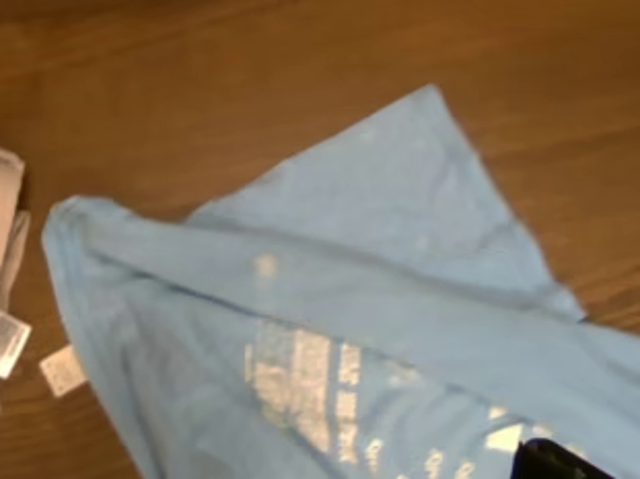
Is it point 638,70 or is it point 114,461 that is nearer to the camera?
point 114,461

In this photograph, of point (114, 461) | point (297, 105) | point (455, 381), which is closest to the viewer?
point (114, 461)

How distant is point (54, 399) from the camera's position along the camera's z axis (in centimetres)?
42.4

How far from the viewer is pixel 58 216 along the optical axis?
0.428m

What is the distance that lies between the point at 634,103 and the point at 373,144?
0.200m

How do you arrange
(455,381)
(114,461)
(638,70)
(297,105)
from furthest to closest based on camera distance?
1. (638,70)
2. (297,105)
3. (455,381)
4. (114,461)

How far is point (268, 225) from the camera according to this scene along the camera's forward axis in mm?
466

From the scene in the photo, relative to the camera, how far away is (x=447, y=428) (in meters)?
0.453

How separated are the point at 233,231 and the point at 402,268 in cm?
11.9

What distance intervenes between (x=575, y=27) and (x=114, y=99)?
35.3 centimetres

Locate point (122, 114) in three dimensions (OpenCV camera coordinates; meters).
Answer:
(-0.144, -0.091, 0.471)

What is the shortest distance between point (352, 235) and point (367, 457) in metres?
0.148

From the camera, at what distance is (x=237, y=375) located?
1.453ft

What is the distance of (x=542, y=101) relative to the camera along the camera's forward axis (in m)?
0.512

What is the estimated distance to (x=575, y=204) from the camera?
498 millimetres

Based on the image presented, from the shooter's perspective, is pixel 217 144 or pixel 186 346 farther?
pixel 217 144

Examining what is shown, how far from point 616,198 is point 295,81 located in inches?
9.67

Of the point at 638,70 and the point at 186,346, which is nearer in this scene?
the point at 186,346

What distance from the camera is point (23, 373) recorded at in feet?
1.395

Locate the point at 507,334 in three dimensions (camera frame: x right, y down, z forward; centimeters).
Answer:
(12.4, 6.3, 46.7)

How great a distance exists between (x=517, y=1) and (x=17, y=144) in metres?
0.391

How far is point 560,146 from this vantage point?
0.506m

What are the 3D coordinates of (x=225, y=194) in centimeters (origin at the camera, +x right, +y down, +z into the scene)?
(-6.8, -3.2, 47.0)
